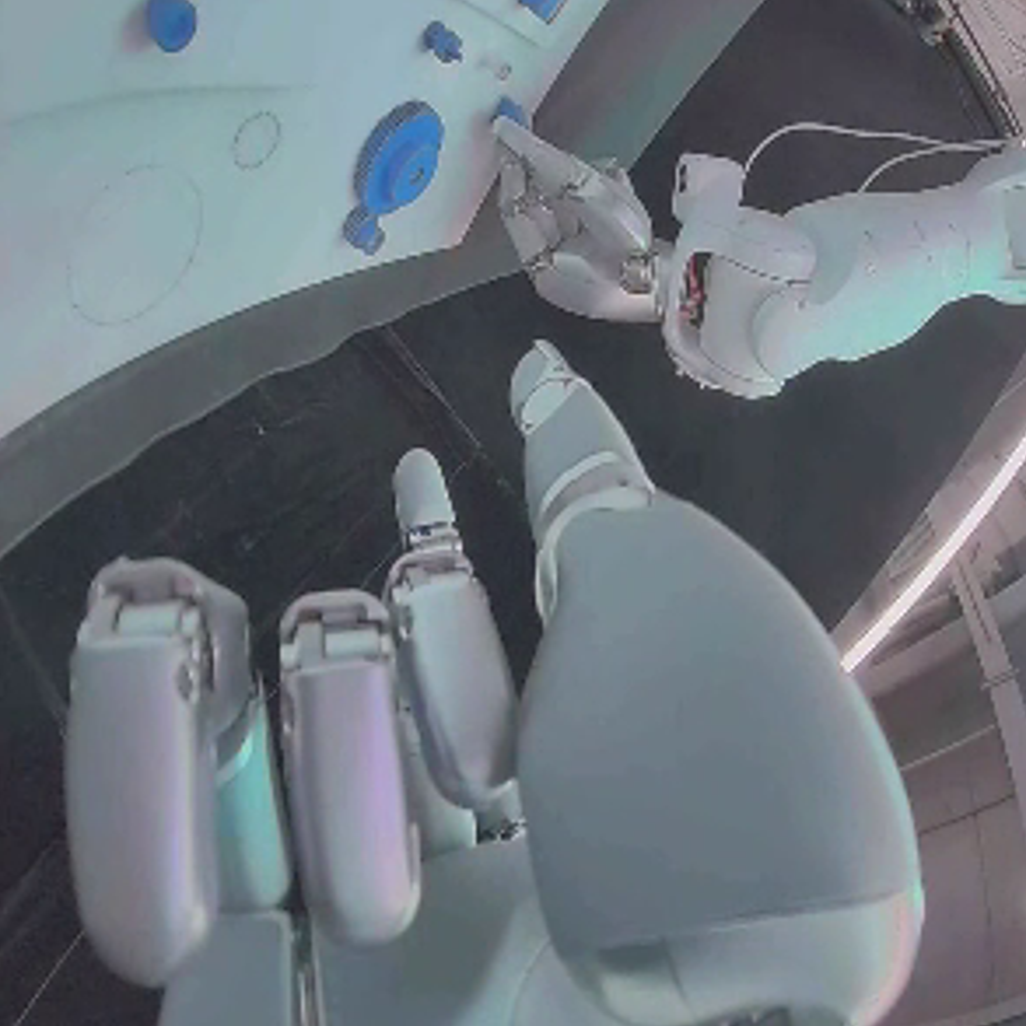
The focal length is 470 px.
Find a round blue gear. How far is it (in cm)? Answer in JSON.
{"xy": [397, 162], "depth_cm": 22.1}
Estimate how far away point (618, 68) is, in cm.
35.6
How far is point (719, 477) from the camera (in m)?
1.087
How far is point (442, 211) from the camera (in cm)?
33.4
